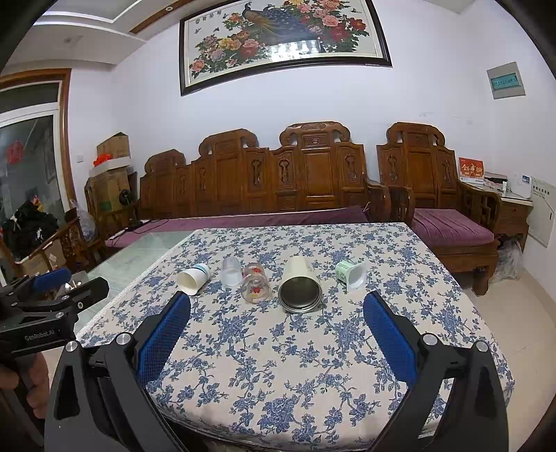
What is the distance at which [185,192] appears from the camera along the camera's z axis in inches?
69.45

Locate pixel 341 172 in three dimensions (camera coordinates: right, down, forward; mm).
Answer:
(465, -441, 1442)

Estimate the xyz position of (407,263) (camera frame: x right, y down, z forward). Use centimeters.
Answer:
(38.3, 8.3, 53.9)

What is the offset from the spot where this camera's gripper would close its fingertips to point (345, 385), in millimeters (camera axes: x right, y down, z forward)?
(104, 194, 127)

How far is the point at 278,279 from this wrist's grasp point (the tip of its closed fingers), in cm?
43.9

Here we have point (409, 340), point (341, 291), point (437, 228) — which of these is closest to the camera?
point (409, 340)

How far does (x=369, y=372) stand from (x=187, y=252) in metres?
0.74

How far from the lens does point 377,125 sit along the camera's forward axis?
4.342 feet

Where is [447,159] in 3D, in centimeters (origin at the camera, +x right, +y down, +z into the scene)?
(132.9, -58.7, 119.1)

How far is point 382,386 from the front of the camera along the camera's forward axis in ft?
0.78

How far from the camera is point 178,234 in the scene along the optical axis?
1011 millimetres

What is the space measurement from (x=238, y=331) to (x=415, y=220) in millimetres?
1094

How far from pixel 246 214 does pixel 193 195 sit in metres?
0.54

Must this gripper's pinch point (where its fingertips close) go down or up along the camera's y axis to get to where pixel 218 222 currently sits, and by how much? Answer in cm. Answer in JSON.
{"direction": "up", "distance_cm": 12.2}

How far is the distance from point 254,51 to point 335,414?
2.07 m

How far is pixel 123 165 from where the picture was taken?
5.634 feet

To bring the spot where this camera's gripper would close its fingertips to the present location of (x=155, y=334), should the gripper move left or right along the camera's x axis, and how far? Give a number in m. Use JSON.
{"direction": "left", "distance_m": 0.054}

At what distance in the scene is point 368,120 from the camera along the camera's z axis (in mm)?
1329

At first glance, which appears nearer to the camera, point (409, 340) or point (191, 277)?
point (409, 340)

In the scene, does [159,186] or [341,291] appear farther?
[159,186]

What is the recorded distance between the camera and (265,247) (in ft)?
2.48

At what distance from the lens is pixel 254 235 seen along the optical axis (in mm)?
871

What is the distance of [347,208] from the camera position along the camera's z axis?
4.646ft

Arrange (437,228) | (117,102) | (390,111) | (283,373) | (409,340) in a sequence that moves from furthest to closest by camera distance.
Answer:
(117,102)
(390,111)
(437,228)
(283,373)
(409,340)

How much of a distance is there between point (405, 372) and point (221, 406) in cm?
30.3

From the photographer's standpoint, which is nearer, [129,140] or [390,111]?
[390,111]

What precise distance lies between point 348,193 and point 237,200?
0.84m
